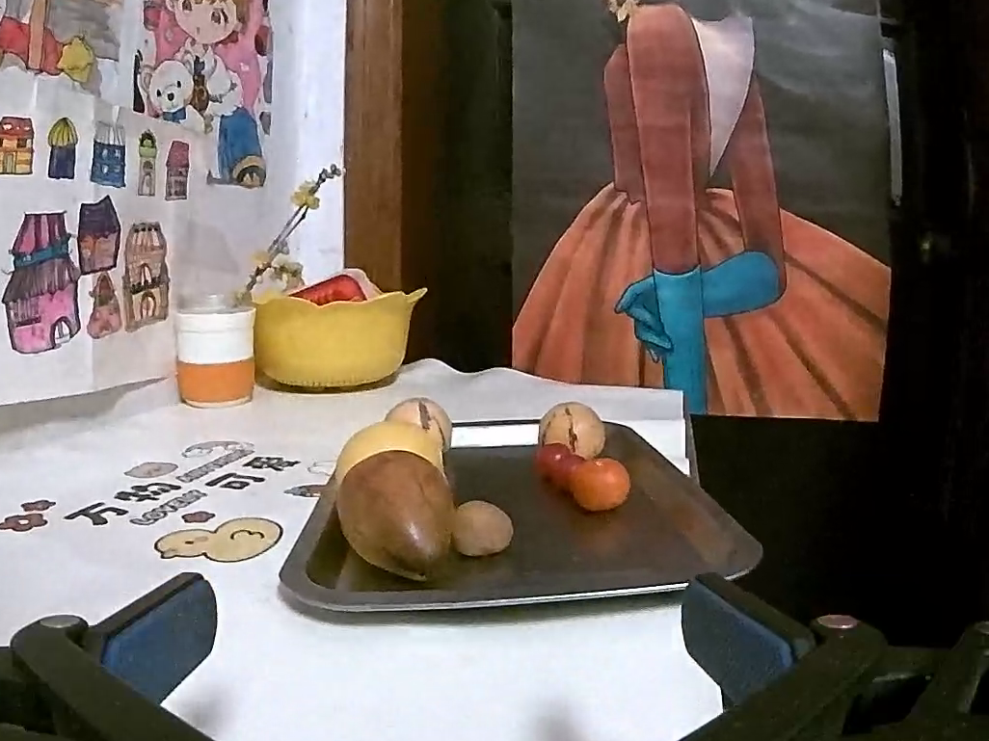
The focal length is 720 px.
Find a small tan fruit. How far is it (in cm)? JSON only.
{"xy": [576, 426], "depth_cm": 47.1}
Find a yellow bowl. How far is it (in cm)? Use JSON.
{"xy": [304, 344], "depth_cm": 72.7}
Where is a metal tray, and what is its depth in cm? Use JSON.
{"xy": [668, 535], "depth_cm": 34.4}
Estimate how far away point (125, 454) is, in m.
0.507
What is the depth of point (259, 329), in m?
0.734
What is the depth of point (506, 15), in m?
1.005
